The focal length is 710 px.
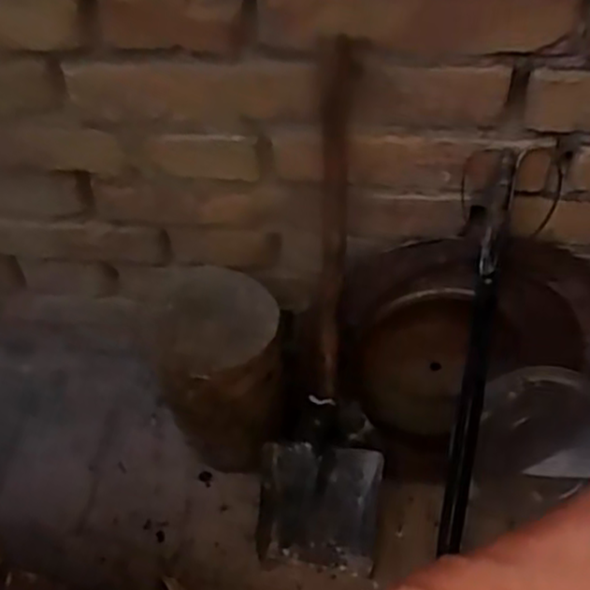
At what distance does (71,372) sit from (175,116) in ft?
1.404

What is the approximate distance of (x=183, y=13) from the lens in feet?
1.720

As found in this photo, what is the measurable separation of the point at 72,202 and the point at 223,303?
7.19 inches

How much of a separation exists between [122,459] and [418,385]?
1.173ft

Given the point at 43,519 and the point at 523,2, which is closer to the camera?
the point at 523,2

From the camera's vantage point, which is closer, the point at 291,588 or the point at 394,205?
the point at 394,205

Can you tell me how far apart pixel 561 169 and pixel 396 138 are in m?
0.136

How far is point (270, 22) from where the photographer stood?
52.5 cm

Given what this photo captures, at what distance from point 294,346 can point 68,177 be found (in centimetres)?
30.6

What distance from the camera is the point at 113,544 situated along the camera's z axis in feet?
2.282

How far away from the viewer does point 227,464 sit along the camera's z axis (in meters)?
0.799

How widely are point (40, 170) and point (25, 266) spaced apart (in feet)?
0.506

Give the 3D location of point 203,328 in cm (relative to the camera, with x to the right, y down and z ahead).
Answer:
(-8.5, 3.1, 64.7)

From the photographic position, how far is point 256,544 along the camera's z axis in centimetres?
72.9

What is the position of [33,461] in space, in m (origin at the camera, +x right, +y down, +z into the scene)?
(-0.314, 0.200, 0.826)

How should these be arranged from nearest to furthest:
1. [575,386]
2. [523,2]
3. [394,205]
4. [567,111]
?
[523,2] < [567,111] < [394,205] < [575,386]

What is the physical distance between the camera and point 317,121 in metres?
0.582

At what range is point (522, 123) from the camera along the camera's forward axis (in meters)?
0.562

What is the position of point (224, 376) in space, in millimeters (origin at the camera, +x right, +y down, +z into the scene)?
(-63, 73, 629)

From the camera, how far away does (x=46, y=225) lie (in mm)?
720

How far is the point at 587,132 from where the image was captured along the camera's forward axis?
0.558m

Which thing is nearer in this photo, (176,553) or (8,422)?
(176,553)

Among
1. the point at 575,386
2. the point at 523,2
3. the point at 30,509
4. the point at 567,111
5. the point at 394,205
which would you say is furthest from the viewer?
the point at 30,509
